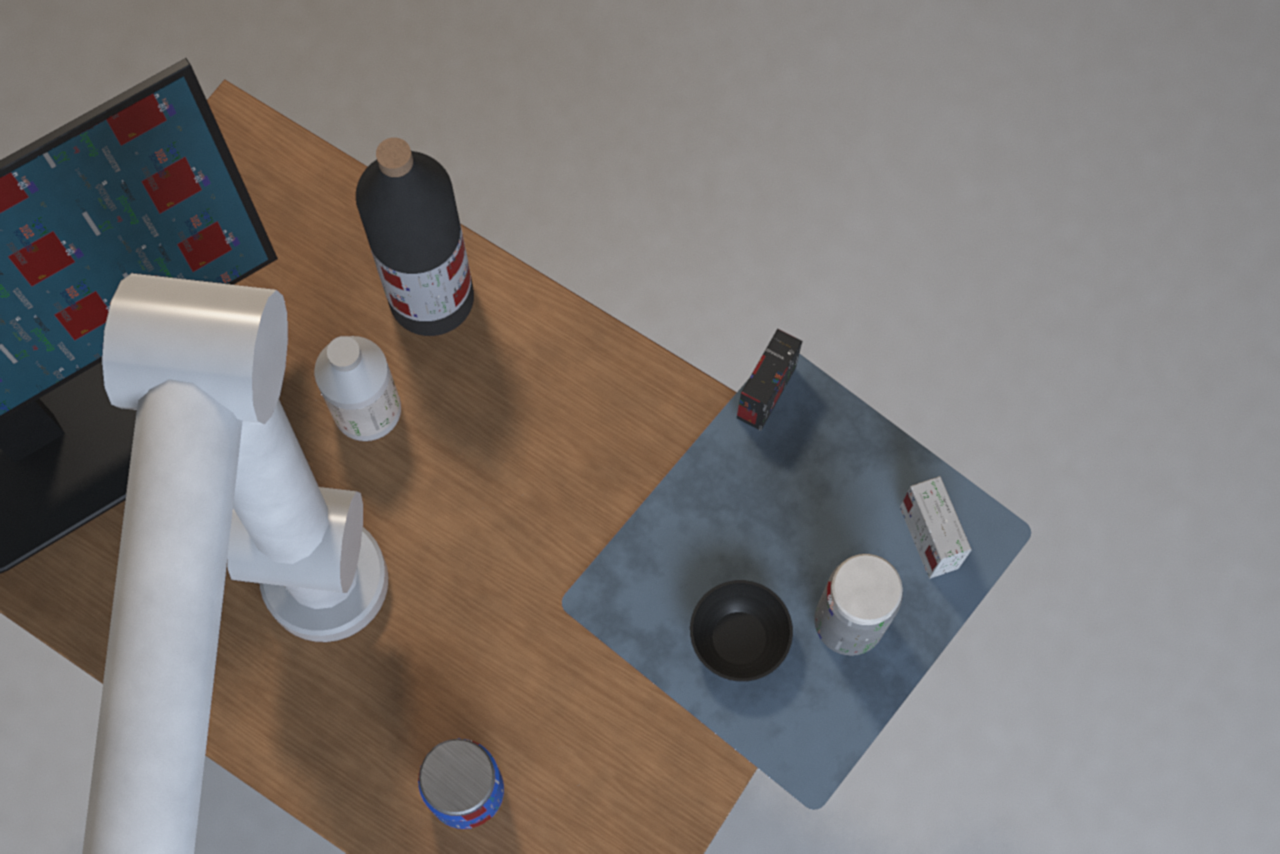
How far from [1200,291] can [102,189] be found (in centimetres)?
184.1

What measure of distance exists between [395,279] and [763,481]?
1.344 feet

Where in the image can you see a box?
[769, 379]

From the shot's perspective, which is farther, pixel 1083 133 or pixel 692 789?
pixel 1083 133

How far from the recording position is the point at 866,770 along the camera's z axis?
2481 mm

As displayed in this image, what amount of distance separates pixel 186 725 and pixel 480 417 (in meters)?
0.687

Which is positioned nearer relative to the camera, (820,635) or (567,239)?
(820,635)

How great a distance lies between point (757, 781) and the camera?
2475 mm

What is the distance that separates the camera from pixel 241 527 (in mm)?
1507

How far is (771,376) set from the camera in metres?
1.698

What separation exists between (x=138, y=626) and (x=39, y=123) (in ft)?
6.234

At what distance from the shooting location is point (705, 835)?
1.634 m

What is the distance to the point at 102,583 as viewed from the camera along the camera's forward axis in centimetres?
170.7

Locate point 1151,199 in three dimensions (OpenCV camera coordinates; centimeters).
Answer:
(80.4, -35.7, 277.4)

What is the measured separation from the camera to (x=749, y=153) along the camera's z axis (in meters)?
2.795

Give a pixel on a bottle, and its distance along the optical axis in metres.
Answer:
(416, 238), 1.578 metres

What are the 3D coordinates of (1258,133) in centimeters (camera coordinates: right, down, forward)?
(98.6, -46.8, 281.3)

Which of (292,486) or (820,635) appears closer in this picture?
(292,486)

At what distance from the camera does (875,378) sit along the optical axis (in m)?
2.672
